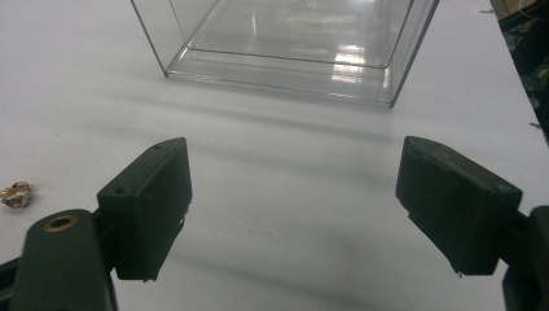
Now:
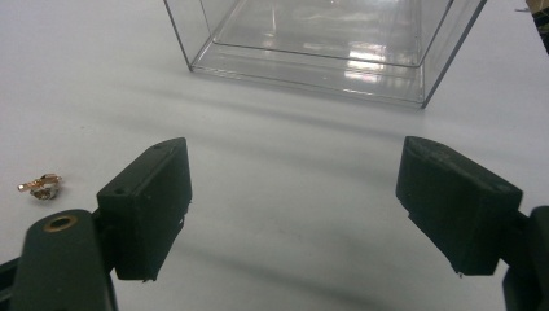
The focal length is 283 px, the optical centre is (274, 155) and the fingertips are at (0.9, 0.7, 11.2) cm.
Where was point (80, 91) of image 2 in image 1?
[55, 99]
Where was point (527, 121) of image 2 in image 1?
[489, 117]
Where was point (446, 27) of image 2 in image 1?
[409, 28]
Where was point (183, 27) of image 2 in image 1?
[156, 33]
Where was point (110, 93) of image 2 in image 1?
[85, 101]
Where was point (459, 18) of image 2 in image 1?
[420, 19]
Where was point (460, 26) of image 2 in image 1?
[420, 26]
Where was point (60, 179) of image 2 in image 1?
[33, 187]
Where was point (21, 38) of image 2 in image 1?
out of view
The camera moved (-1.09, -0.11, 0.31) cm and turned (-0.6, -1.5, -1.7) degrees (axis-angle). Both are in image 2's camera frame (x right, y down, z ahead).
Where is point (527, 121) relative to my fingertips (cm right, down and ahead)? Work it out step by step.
In image 1: (489, 117)
Lens distortion: small
With the camera's turn undone = (489, 117) rotated by (0.6, 1.5, 1.7) degrees = (502, 120)
Parallax in x = 502 - 527 = -25 px
Pixels from centre = 502 - 274 = 228 px
Depth = (focal length * move right - pixels from centre * move ahead) / parallax = (283 * (-1.09) - 228 * 0.31) / (-25) = (-308.47 - 70.68) / (-25) = -379.15 / (-25) = 15.2 cm
Right of the camera: about 13.8 cm
Down from the camera: about -1.9 cm
Offset = (right, down, depth) - fingertips = (13.8, -1.9, 15.2) - (0.9, 0.7, 11.2) = (12.9, -2.6, 4.0) cm
Between the fingers? no
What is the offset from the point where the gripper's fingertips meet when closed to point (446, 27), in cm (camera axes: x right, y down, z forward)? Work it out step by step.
In image 1: (409, 28)
Lens distortion: small
With the camera's turn undone = (409, 28) rotated by (0.6, 1.5, 1.7) degrees = (423, 27)
Parallax in x = 423 - 446 = -23 px
Pixels from centre = 423 - 274 = 149 px
Depth = (focal length * move right - pixels from centre * move ahead) / parallax = (283 * (-1.09) - 149 * 0.31) / (-23) = (-308.47 - 46.19) / (-23) = -354.66 / (-23) = 15.4 cm
Right of the camera = (x - centre x) * depth / focal length = (446 - 274) * 15.4 / 283 = 9.4 cm
Down from the camera = (y - centre y) * depth / focal length = (27 - 155) * 15.4 / 283 = -7.0 cm
Offset = (right, down, depth) - fingertips = (9.4, -7.0, 15.4) - (0.9, 0.7, 11.2) = (8.5, -7.7, 4.2) cm
Between the fingers? no
